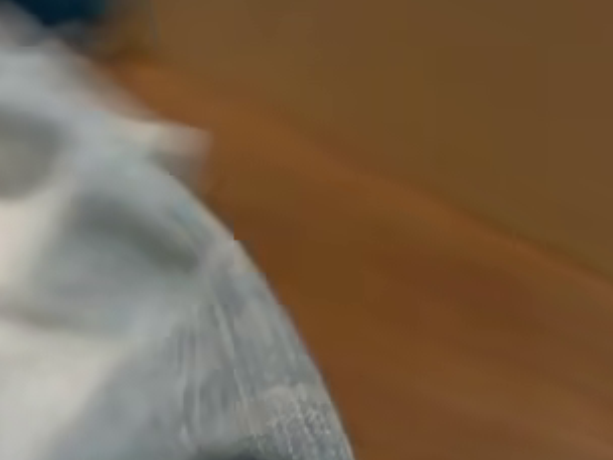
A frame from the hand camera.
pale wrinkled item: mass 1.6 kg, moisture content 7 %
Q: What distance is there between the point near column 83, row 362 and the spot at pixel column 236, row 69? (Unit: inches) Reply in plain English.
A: 9.5 inches or so.
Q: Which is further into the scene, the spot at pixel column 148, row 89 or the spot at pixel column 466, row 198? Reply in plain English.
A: The spot at pixel column 466, row 198 is deeper.
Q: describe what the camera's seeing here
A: A blurry close-up of a pale grey-white, wrinkled item at the left against a plain brown background, with a bit of dark blue in the top left corner.
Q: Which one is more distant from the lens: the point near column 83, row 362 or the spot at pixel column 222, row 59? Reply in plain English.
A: The spot at pixel column 222, row 59, by depth.
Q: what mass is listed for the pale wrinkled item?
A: 1.6 kg
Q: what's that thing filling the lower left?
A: It's a pale grey-white, crumpled-looking item that could be cloth or plastic, too blurry to say for sure.
